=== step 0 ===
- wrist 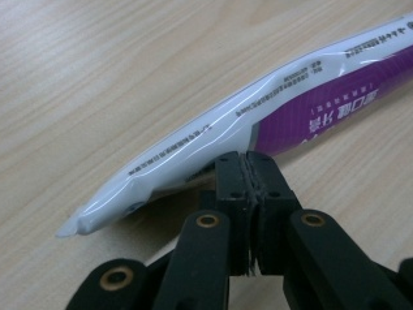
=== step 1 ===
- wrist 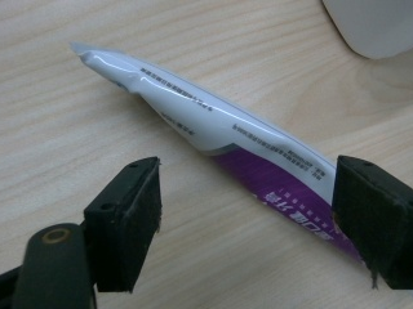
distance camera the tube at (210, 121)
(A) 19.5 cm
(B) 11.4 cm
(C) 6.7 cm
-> (B) 11.4 cm
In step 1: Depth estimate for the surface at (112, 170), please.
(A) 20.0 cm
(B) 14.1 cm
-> (B) 14.1 cm
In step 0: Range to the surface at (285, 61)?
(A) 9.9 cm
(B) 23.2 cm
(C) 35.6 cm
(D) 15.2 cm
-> (D) 15.2 cm
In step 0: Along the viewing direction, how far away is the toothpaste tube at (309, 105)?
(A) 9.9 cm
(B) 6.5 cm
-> (A) 9.9 cm
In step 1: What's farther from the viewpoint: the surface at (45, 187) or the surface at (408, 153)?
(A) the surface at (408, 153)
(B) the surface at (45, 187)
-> (A) the surface at (408, 153)
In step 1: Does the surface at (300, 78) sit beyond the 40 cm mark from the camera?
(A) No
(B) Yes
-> (A) No
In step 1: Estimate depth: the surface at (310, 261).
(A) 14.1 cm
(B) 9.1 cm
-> (A) 14.1 cm
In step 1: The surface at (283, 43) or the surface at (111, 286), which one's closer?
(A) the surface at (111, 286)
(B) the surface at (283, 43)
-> (A) the surface at (111, 286)
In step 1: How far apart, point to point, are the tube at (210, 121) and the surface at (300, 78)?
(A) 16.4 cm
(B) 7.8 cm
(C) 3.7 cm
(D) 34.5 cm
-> (B) 7.8 cm
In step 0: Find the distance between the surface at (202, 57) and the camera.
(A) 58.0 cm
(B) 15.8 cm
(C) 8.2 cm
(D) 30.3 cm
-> (B) 15.8 cm
